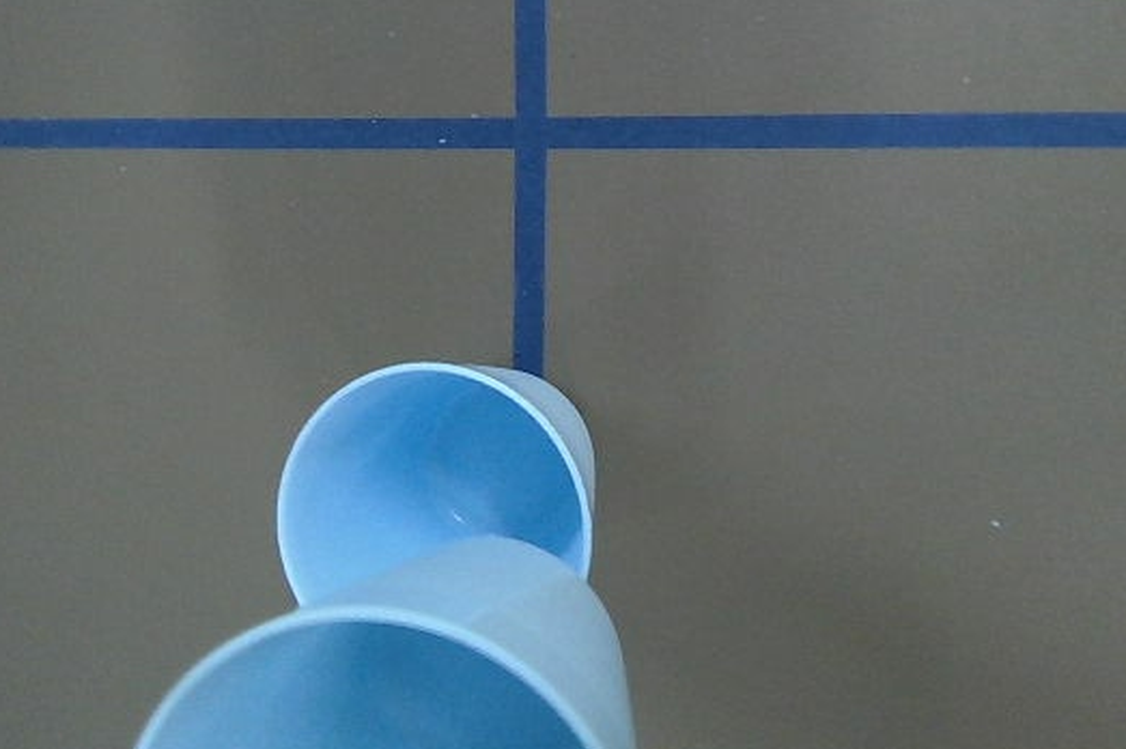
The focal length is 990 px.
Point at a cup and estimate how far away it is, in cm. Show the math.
Location: (308, 696)
Edge pixels: (194, 668), (623, 668)
Size in pixels = 623 − 194 = 429 px
Actual size ≈ 7.8 cm
Depth = focal length × actual size ÷ size in pixels = 990 × 7.8 ÷ 429 = 18.0 cm
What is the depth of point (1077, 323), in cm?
28.4
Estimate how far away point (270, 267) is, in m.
0.327
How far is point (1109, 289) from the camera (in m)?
0.282
